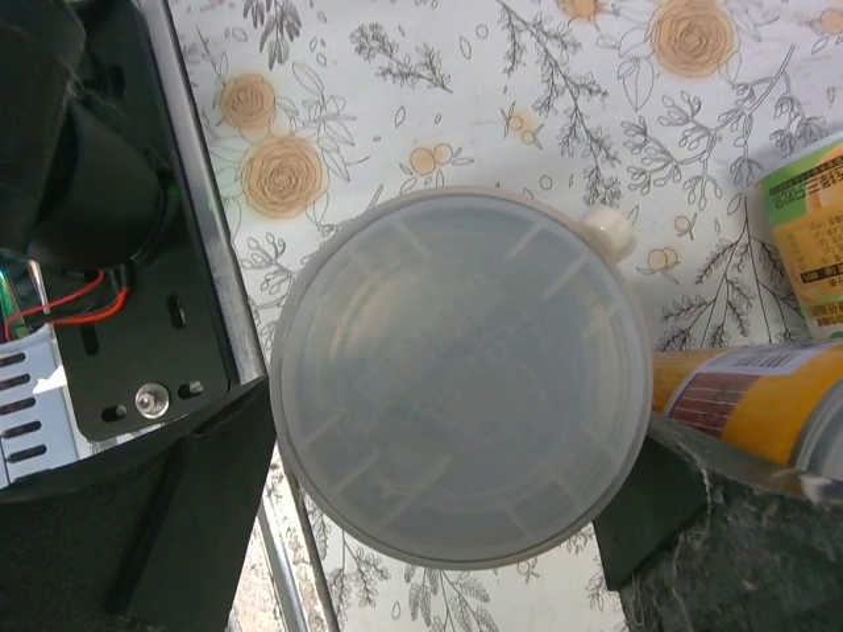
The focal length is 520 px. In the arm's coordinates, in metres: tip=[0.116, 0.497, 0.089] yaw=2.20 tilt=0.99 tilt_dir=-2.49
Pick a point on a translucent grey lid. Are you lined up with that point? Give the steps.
Translucent grey lid: at (461, 371)
Where the gripper would land if lowered straight down: (423, 386)
Gap right in the picture ~ 0.009 m
Gap up in the picture ~ 0.004 m
Picture right, in the arm's axes = (cos(yaw), sin(yaw)) = (cos(2.20), sin(2.20)) = (-0.589, 0.808)
Picture up, in the arm's axes = (-sin(yaw), cos(yaw)) = (-0.808, -0.589)
Move = gap right * picture right + gap up * picture up = 0.009 * (-0.589, 0.808) + 0.004 * (-0.808, -0.589) = (-0.009, 0.005) m
Goal = tip + move = (0.116, 0.497) + (-0.009, 0.005) = (0.107, 0.502) m
Length of the move = sqrt((-0.009)**2 + 0.005**2) = 0.010 m
Lined up (within 0.02 m)? 0.010 < 0.02, so yes
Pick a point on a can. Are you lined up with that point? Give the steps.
Can: at (768, 398)
Where the gripper would land if lowered straight down: (423, 386)
Gap right in the picture ~ 0.069 m
Gap up in the picture ~ -0.002 m
Picture right, in the arm's axes = (cos(yaw), sin(yaw)) = (cos(2.20), sin(2.20)) = (-0.589, 0.808)
Picture up, in the arm's axes = (-sin(yaw), cos(yaw)) = (-0.808, -0.589)
Move = gap right * picture right + gap up * picture up = 0.069 * (-0.589, 0.808) + (-0.002) * (-0.808, -0.589) = (-0.039, 0.057) m
Goal = tip + move = (0.116, 0.497) + (-0.039, 0.057) = (0.077, 0.554) m
Length of the move = sqrt((-0.039)**2 + 0.057**2) = 0.069 m
Lined up (within 0.02 m)? 0.069 >= 0.02, so no
